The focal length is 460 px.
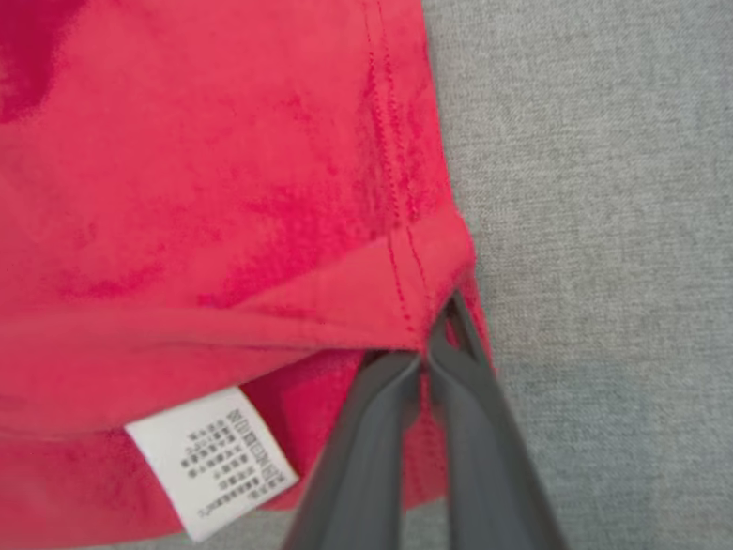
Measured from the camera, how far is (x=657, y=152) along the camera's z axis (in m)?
0.13

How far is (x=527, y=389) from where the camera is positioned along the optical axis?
124mm

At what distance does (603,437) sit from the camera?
0.387 ft

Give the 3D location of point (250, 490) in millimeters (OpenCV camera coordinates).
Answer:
(-27, 50, 113)

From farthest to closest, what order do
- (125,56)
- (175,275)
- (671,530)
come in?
(125,56), (175,275), (671,530)

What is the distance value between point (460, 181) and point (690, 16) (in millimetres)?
89

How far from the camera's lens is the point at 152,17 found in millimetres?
174

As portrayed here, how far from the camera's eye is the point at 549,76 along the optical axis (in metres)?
0.14

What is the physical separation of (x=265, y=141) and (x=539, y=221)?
3.61 inches

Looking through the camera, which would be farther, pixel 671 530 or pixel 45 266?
pixel 45 266

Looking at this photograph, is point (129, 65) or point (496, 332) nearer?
point (496, 332)

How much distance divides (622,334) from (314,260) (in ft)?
0.29

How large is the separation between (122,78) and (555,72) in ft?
0.50

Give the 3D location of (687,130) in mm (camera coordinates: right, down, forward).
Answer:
(93, -42, 125)

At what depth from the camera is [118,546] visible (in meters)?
0.15

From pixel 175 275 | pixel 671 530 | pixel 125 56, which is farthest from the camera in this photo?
pixel 125 56

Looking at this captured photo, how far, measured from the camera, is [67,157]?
17.1 centimetres

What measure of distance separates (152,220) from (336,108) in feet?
0.23

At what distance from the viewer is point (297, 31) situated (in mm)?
159

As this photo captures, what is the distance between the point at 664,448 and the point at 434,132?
0.354ft

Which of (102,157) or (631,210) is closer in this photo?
(631,210)

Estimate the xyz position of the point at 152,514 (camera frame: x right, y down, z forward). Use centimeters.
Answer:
(-6.3, 7.1, 14.4)

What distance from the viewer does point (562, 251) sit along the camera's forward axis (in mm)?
127
